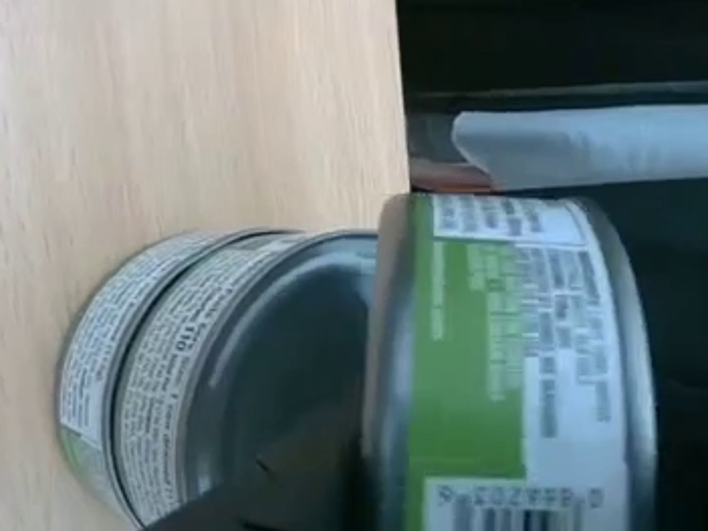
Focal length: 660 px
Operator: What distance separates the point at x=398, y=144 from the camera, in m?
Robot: 0.242 metres
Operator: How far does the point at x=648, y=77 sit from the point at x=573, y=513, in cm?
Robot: 104.6 centimetres
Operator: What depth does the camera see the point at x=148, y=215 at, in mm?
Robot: 179 millimetres
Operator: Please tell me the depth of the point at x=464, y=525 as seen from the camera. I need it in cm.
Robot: 7.4 centimetres
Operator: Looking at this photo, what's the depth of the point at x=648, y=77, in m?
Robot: 0.970 metres
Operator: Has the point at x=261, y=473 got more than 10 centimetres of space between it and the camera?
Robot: no
